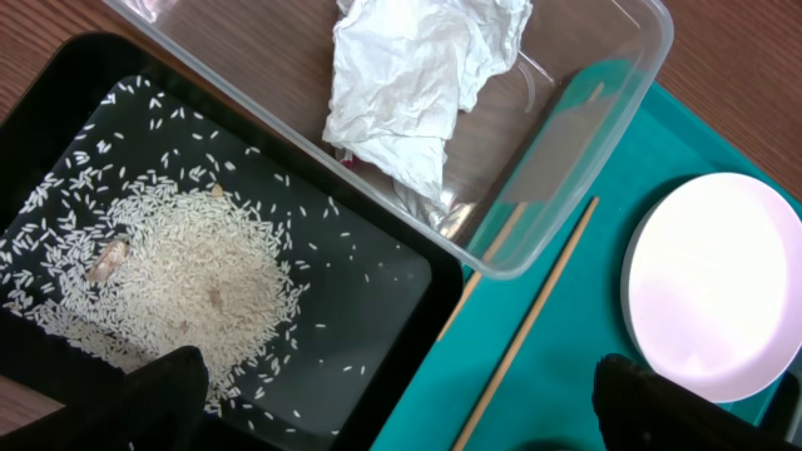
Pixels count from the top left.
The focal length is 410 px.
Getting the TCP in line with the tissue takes 1 cm right and 6 cm up.
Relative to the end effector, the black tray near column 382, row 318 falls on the left.
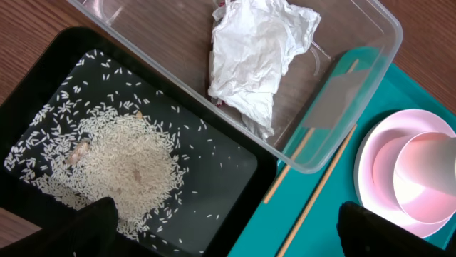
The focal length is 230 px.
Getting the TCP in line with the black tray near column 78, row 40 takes 16 cm left and 5 cm up.
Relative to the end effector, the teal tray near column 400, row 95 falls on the right.
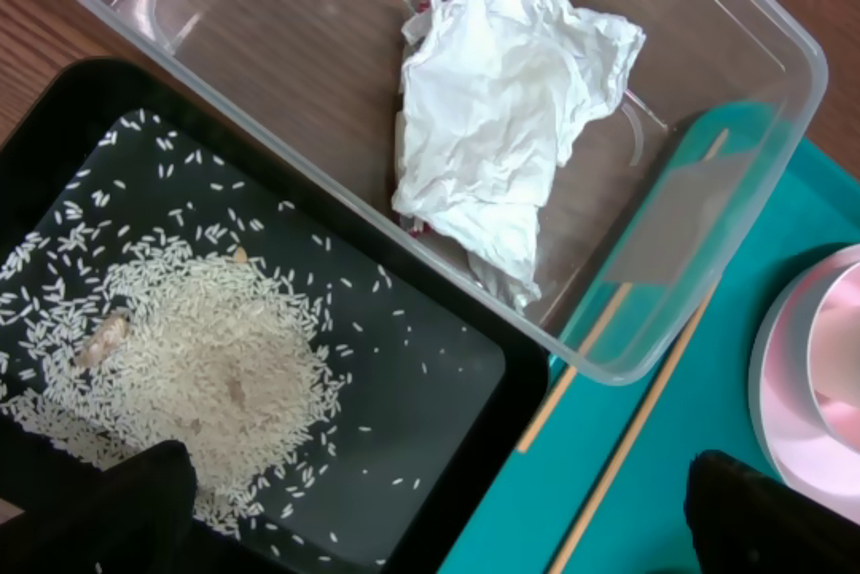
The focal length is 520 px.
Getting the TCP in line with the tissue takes 4 cm right and 6 cm up.
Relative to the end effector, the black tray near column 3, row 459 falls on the left.
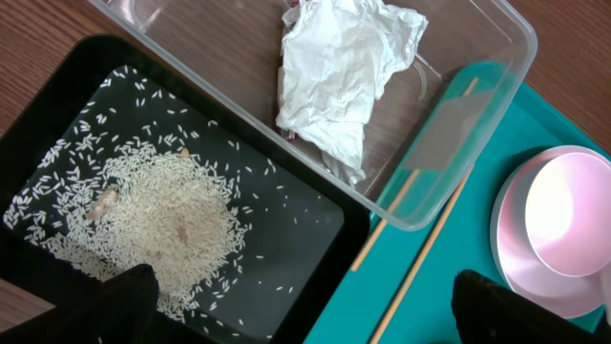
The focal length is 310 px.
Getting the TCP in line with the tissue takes 4 cm right and 6 cm up.
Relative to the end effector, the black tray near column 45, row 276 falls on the left.
